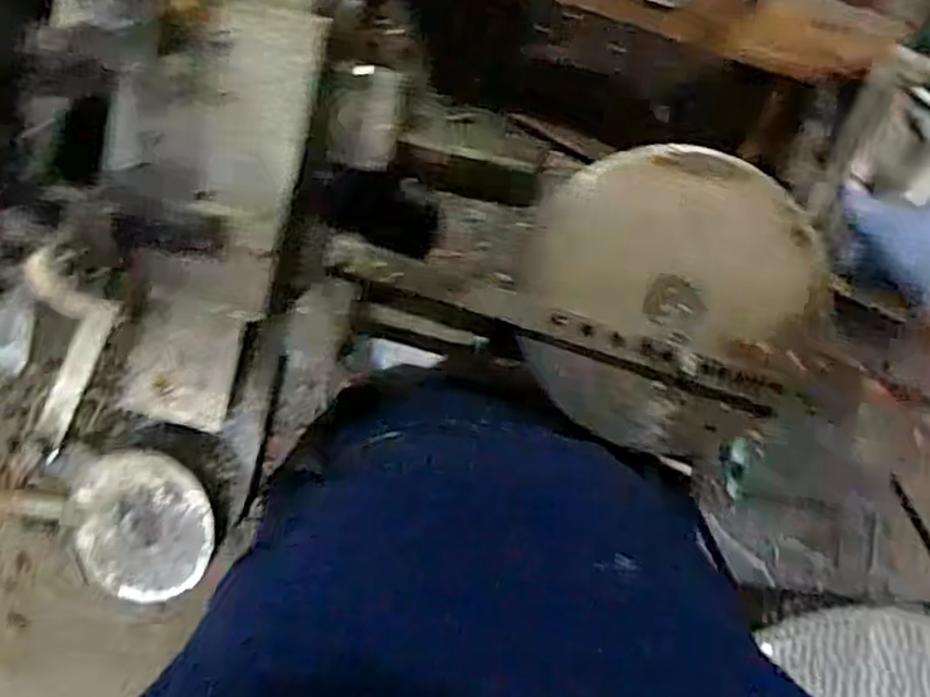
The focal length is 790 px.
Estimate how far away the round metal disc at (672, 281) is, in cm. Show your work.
Opposite edges: (672, 143), (672, 457)
Actual size ~ 19.4 cm
Size in the image = 457 - 143 = 314 px
Depth = focal length * actual size / size in the image = 790 * 19.4 / 314 = 48.8 cm
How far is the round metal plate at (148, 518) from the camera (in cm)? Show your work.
Opposite edges: (62, 523), (215, 523)
Actual size ~ 10.0 cm
Size in the image = 215 - 62 = 153 px
Depth = focal length * actual size / size in the image = 790 * 10.0 / 153 = 51.6 cm
